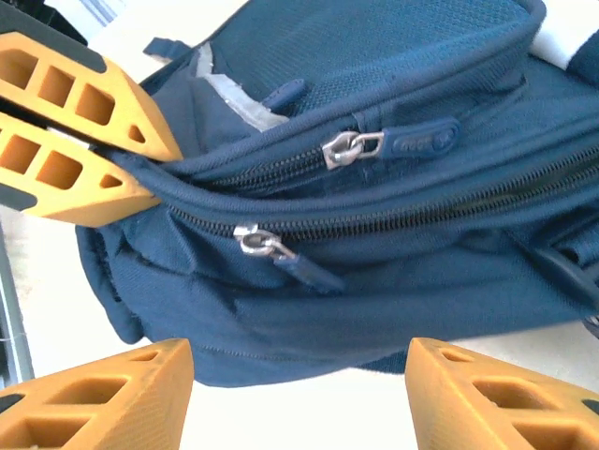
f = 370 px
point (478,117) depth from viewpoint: 12.5 cm.
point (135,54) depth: 45.5 cm.
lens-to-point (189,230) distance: 12.0 cm.
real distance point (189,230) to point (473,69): 10.4 cm.
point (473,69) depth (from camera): 11.5 cm.
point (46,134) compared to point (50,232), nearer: Point (46,134).
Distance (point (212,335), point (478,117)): 11.9 cm.
